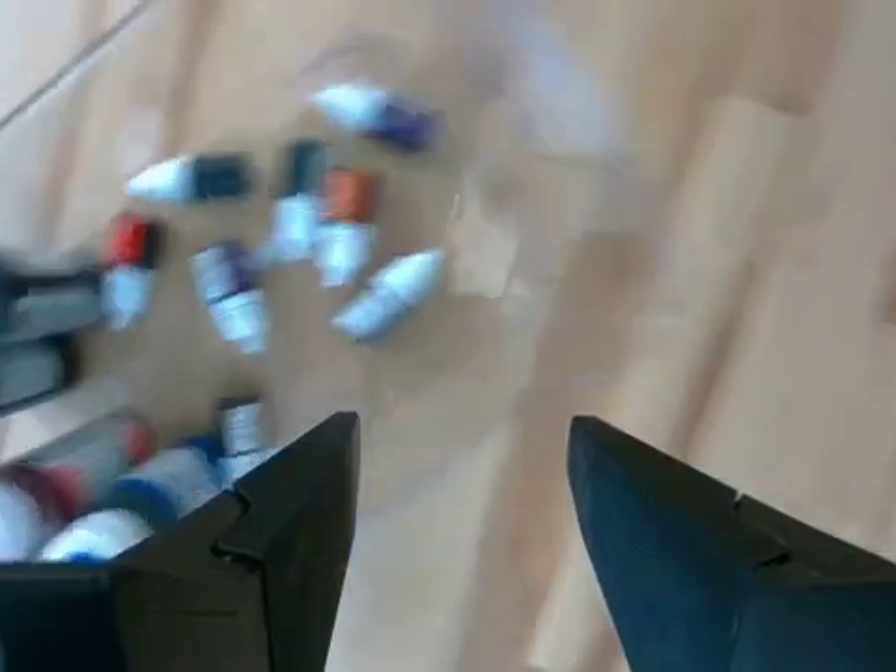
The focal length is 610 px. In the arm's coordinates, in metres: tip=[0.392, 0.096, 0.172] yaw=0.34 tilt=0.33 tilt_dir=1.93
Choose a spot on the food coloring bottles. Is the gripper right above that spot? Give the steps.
Food coloring bottles: at (221, 280)
Going straight down, the gripper lands at: (447, 377)
Gap right in the picture ≈ -0.096 m
Gap up in the picture ≈ 0.043 m
Picture right, in the arm's axes = (cos(yaw), sin(yaw)) = (cos(0.34), sin(0.34)) = (0.943, 0.333)
Picture up, in the arm's axes = (-sin(yaw), cos(yaw)) = (-0.333, 0.943)
Move = gap right × picture right + gap up × picture up = -0.096 × (0.943, 0.333) + 0.043 × (-0.333, 0.943) = (-0.105, 0.009) m
New position = tip + move = (0.392, 0.096) + (-0.105, 0.009) = (0.287, 0.105) m
Length of the move = √((-0.105)² + 0.009²) = 0.105 m
Lined up (within 0.02 m)? 0.105 ≥ 0.02, so no
